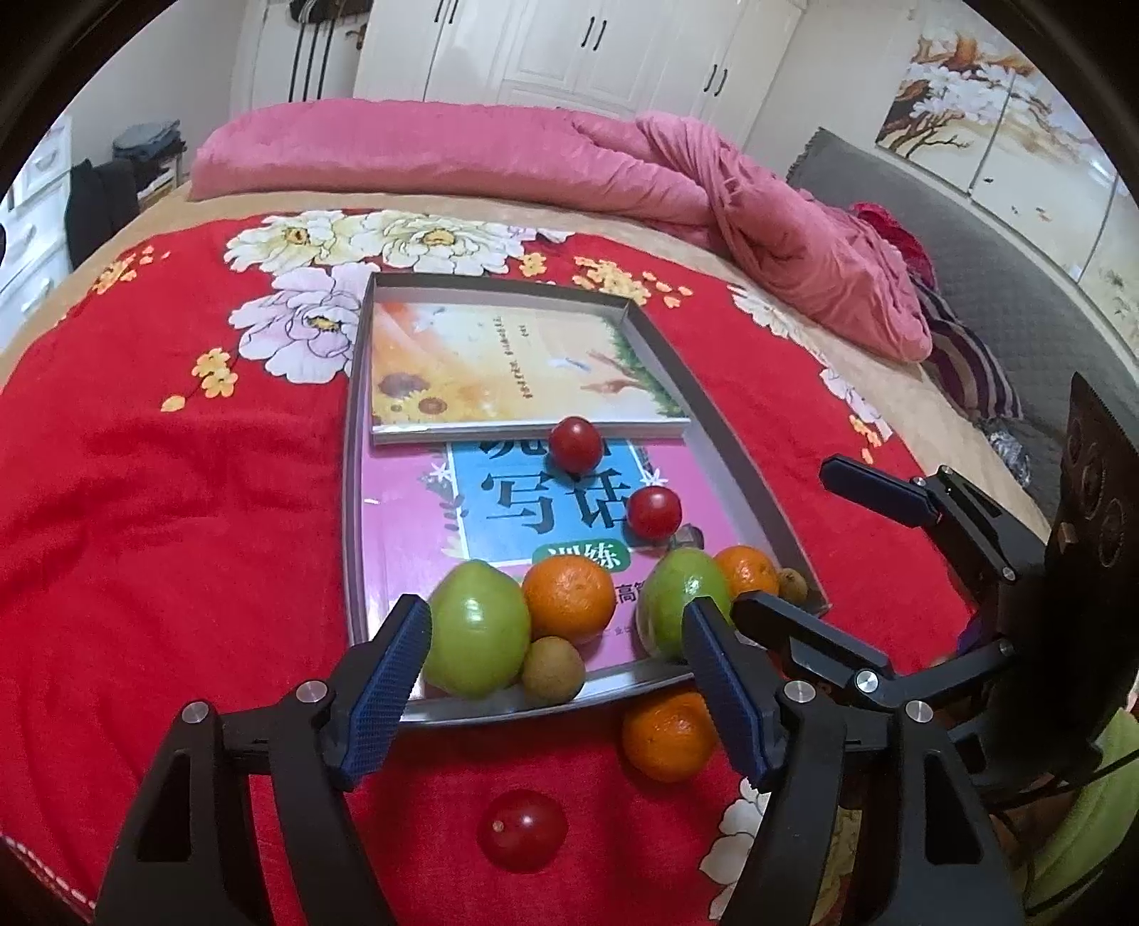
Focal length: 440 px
Q1. The red fruit seen at <575, 441> — how wide is it in reality? Give it in centimeters. Use a full sentence.
A1. The red fruit seen at <575, 441> is approximately 3.0 centimetres in width.

Q2. Please identify which of the pink quilt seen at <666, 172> and the red fruit seen at <575, 441> is nearest the camera. Use a full sentence.
A2. The nearer to the camera, of the pink quilt and the red fruit seen at <575, 441>, is the red fruit.

Q3. What's the camera depth reading for the orange seen at <571, 596>? Give it in centimeters. Use a full sentence.
A3. In camera coordinates, the orange seen at <571, 596> has a depth of 16.4 centimetres.

